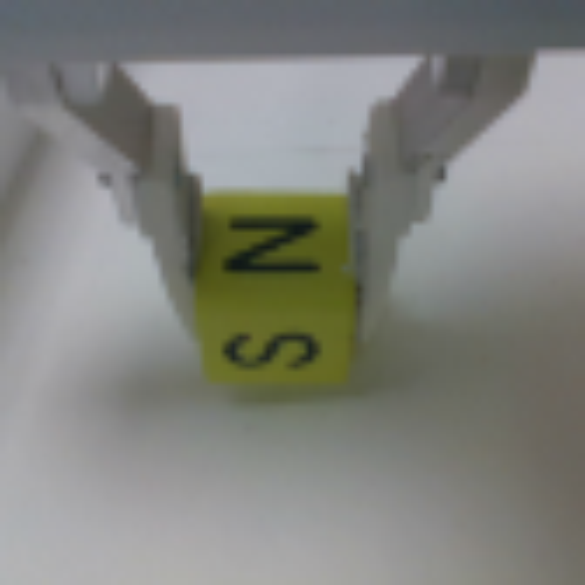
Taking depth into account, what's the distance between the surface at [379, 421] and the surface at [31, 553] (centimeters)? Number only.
9.2
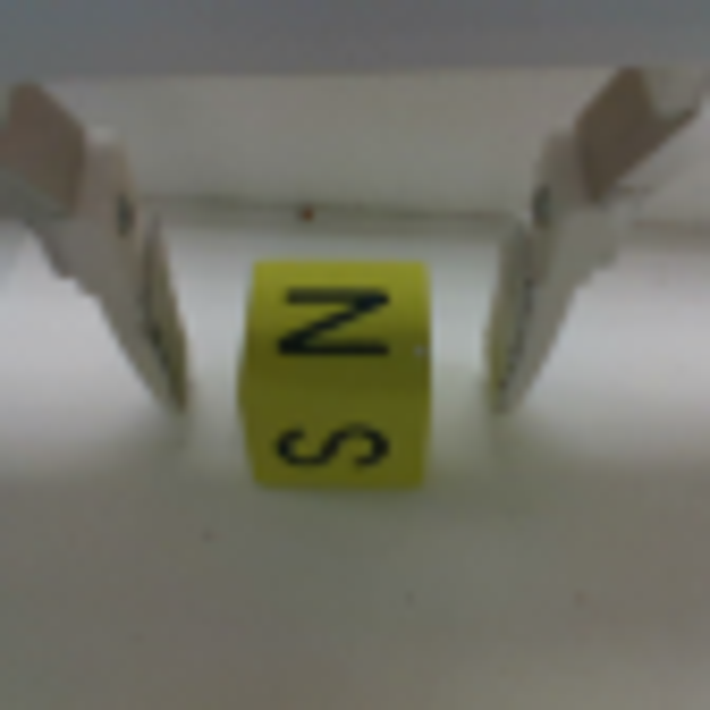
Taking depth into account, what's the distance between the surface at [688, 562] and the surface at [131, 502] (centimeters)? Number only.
11.3
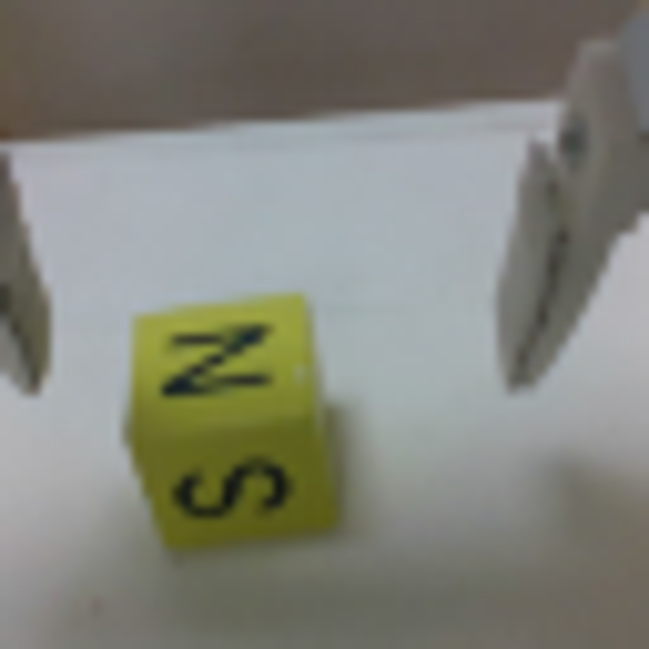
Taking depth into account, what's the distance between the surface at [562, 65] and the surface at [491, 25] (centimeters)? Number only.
3.5
